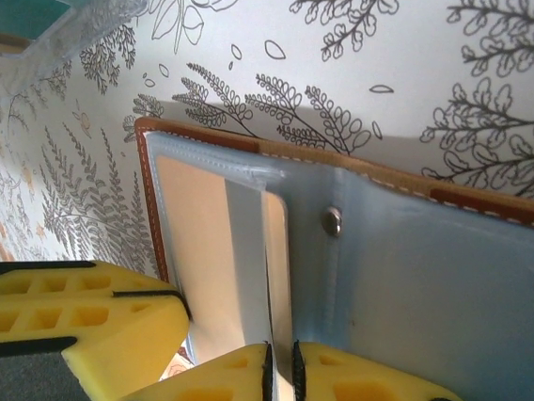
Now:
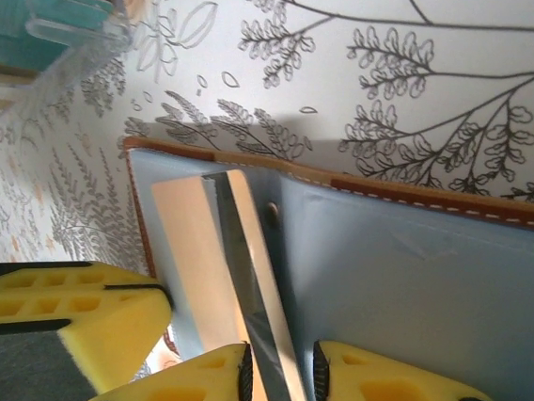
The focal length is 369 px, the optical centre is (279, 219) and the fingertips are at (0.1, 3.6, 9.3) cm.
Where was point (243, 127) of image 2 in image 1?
[289, 109]
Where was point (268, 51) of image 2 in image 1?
[330, 13]
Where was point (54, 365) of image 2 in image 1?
[57, 391]
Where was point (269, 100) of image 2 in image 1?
[326, 75]
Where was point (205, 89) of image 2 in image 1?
[239, 62]
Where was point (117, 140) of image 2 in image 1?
[124, 121]
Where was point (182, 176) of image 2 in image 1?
[212, 166]
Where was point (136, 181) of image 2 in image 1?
[152, 169]
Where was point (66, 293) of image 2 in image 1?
[68, 301]
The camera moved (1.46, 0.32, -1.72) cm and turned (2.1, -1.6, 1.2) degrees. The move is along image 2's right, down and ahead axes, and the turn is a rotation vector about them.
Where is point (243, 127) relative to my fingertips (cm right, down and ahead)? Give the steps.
Match in image 1: (289, 109)
Lens distortion: small
With the camera's turn undone = (289, 109) rotated by (-2.1, 1.6, -1.2) degrees = (297, 123)
Parallax in x = 297 - 243 = 54 px
Pixels from centre = 297 - 279 = 18 px
Depth = (focal length * move right - pixels from centre * move ahead) / parallax = (369 * 1.46 - 18 * (-1.72)) / 54 = (538.74 - (-30.96)) / 54 = 569.7 / 54 = 10.6 cm
Right of the camera = (x - centre x) * depth / focal length = (243 - 279) * 10.6 / 369 = -1.0 cm
Down from the camera = (y - centre y) * depth / focal length = (127 - 219) * 10.6 / 369 = -2.6 cm
From the fingertips = (right, down, depth) - fingertips = (-1.0, -2.6, 10.6) - (0.1, 3.6, 9.3) = (-1.1, -6.2, 1.3) cm
Between the fingers? no
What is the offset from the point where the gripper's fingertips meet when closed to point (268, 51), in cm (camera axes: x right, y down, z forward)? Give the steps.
Match in image 1: (330, 13)
Lens distortion: small
With the camera's turn undone = (330, 13) rotated by (-2.1, 1.6, -1.2) degrees = (335, 29)
Parallax in x = 335 - 268 = 67 px
Pixels from centre = 335 - 279 = 56 px
Depth = (focal length * move right - pixels from centre * move ahead) / parallax = (369 * 1.46 - 56 * (-1.72)) / 67 = (538.74 - (-96.32)) / 67 = 635.06 / 67 = 9.5 cm
Right of the camera = (x - centre x) * depth / focal length = (268 - 279) * 9.5 / 369 = -0.3 cm
Down from the camera = (y - centre y) * depth / focal length = (51 - 219) * 9.5 / 369 = -4.3 cm
From the fingertips = (right, down, depth) - fingertips = (-0.3, -4.3, 9.5) - (0.1, 3.6, 9.3) = (-0.4, -7.9, 0.2) cm
Between the fingers? no
